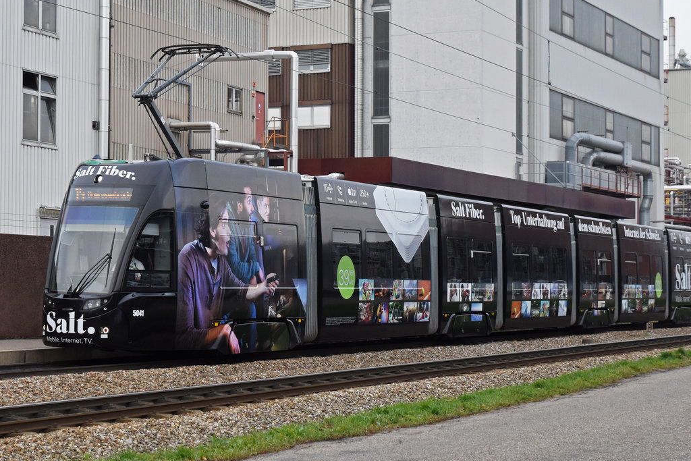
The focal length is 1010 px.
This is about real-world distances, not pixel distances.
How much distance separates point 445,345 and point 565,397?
1001 cm

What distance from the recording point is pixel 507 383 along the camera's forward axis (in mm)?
15840

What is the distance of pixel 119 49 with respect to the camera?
92.4 feet

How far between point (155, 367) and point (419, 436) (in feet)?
23.0

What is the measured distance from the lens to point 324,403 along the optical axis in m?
12.4

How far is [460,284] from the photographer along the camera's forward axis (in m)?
23.2

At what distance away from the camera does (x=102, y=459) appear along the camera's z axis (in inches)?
343

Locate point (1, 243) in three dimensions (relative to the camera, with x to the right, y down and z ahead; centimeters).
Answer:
(-664, 26, 1960)

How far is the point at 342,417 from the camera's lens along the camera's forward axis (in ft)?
37.3

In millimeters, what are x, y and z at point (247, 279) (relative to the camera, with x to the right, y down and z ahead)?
(-1659, 832, 17123)

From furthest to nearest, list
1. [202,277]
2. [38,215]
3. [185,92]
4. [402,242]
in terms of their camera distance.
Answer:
1. [185,92]
2. [38,215]
3. [402,242]
4. [202,277]

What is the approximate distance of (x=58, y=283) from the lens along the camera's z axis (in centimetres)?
1584

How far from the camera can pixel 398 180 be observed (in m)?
32.0

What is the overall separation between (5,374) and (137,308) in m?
2.13

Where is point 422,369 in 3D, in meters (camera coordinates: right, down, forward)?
(1.28, 2.32, 16.92)

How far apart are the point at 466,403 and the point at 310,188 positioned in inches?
296

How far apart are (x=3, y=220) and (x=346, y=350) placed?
30.6 feet

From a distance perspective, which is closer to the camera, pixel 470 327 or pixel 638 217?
pixel 470 327

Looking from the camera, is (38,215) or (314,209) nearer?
(314,209)

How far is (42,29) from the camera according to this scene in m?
25.7

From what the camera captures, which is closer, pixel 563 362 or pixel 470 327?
pixel 563 362

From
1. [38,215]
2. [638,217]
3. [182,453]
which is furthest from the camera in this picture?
[638,217]

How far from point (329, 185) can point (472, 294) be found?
580 centimetres
